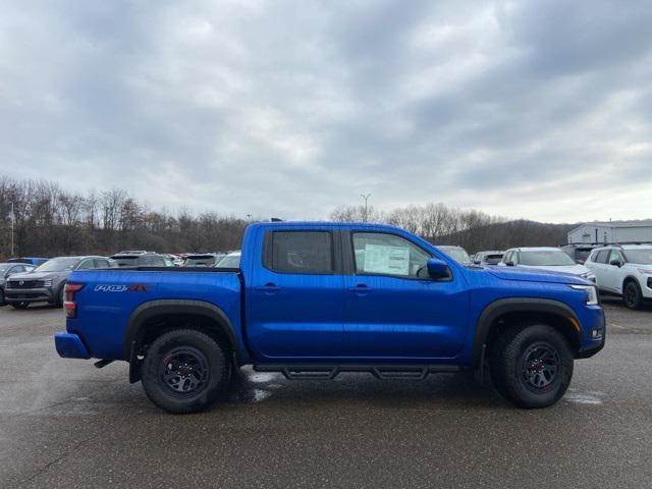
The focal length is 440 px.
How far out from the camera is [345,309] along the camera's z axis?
14.8ft

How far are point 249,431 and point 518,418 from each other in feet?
8.62

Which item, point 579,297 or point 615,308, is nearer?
point 579,297

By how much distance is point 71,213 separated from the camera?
257ft

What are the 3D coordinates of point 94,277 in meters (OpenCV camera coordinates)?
(-2.44, 0.35, 4.63)

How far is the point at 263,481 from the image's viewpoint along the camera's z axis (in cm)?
323

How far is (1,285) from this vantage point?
629 inches

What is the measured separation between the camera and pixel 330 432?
406 cm

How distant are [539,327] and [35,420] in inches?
207

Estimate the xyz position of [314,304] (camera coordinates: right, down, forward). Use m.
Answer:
(-0.12, 0.61, 4.50)

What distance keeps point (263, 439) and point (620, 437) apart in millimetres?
3156

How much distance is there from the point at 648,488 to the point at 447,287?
7.08ft

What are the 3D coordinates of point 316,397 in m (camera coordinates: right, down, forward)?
(-0.11, 1.76, 5.05)

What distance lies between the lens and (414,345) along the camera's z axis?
4504 mm

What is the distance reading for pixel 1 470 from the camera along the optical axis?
3428mm

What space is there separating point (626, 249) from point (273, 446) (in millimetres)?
13081

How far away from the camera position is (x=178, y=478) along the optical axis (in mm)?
3277

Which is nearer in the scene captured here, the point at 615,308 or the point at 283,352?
the point at 283,352

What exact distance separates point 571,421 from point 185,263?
13.8 m

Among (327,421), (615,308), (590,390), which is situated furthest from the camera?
(615,308)

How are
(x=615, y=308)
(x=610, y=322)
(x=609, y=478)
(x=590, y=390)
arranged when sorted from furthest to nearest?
1. (x=615, y=308)
2. (x=610, y=322)
3. (x=590, y=390)
4. (x=609, y=478)

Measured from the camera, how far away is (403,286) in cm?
452

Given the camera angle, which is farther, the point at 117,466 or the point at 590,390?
the point at 590,390
